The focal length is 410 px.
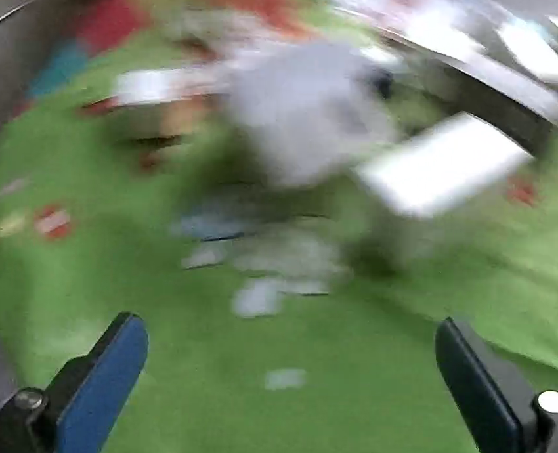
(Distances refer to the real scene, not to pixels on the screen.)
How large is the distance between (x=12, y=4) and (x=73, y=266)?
0.41 meters

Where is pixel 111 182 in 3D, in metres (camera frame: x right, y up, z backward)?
(-0.115, 0.029, -0.260)

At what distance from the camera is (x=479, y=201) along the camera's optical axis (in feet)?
0.60

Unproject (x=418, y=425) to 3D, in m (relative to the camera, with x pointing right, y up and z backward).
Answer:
(0.054, -0.080, -0.140)

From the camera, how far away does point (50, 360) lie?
175 mm

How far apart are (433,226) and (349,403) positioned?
0.286ft

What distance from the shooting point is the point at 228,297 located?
7.57 inches

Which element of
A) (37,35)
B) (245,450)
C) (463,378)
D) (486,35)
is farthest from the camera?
(37,35)

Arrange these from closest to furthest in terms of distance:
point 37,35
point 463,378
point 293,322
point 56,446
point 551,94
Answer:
1. point 56,446
2. point 463,378
3. point 293,322
4. point 551,94
5. point 37,35

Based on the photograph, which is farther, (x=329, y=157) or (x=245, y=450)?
(x=329, y=157)

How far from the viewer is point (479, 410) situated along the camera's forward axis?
0.08 m

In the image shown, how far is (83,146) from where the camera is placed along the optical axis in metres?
0.27

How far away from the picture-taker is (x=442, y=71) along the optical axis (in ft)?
0.83

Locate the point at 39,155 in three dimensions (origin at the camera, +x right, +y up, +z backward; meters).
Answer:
(-0.177, 0.050, -0.258)

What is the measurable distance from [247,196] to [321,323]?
0.09 metres

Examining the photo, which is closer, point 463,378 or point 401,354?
point 463,378

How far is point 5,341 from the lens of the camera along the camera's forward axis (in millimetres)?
182

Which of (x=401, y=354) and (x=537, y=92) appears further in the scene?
(x=537, y=92)

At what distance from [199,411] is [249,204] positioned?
119mm

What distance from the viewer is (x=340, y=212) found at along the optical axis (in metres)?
0.22

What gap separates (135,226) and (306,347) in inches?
4.98

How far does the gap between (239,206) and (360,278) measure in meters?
0.08

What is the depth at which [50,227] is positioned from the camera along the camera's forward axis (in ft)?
0.75
